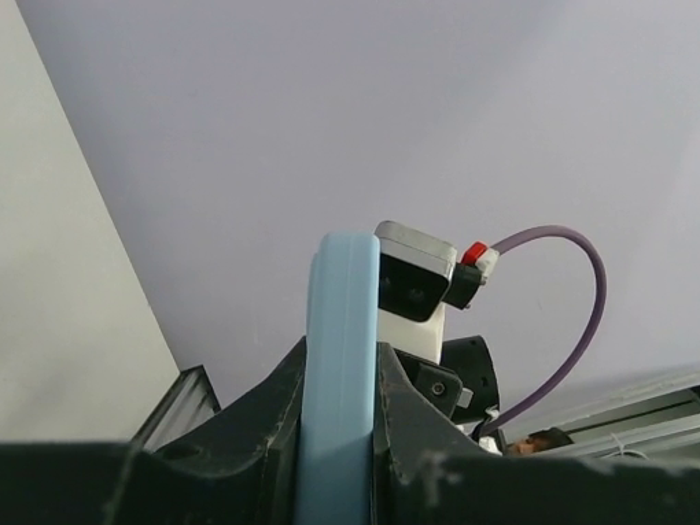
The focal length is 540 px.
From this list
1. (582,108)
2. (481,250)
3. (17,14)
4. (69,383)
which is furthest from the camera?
(582,108)

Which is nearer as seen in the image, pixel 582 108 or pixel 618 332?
pixel 582 108

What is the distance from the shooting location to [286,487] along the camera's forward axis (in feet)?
0.254

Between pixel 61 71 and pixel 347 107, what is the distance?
37.0 centimetres

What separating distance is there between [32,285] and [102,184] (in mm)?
248

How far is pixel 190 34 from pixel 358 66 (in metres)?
0.217

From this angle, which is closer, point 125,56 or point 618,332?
point 125,56

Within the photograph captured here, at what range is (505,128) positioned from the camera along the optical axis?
74.4 centimetres

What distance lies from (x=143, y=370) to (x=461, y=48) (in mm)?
586

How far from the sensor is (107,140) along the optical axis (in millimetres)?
734

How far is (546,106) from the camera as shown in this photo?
0.736m

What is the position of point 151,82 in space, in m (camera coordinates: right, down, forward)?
(-0.257, -0.233, 0.715)

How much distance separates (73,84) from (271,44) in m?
0.262

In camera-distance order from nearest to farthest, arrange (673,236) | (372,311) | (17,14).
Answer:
(372,311) → (17,14) → (673,236)

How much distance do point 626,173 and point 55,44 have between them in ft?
2.584

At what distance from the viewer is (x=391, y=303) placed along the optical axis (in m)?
0.272

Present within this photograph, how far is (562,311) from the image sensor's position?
33.31 inches

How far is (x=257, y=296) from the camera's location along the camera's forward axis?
808 millimetres

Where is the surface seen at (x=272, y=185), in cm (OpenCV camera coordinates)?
(-10.7, -10.6, 75.8)

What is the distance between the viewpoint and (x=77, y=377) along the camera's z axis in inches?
22.22

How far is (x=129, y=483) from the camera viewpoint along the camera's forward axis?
0.036 m

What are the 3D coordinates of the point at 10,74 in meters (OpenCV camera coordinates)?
(-0.370, -0.205, 0.603)

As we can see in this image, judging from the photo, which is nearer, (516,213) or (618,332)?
(516,213)
